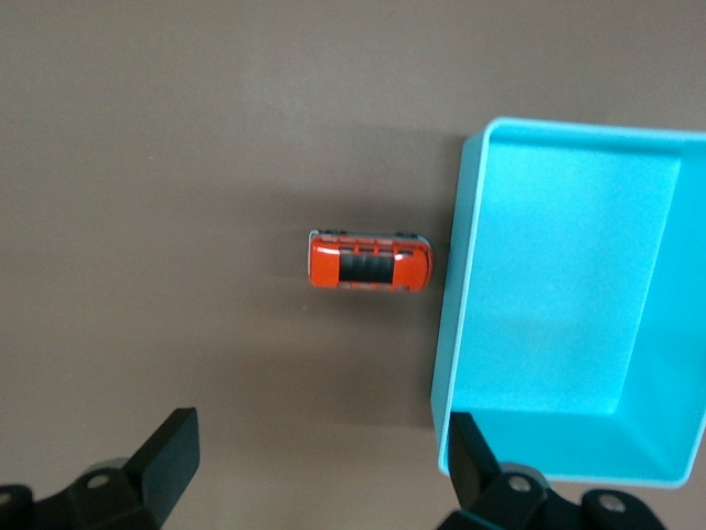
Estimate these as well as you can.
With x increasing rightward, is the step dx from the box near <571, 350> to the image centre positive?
no
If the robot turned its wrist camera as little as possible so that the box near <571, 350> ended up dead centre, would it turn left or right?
right
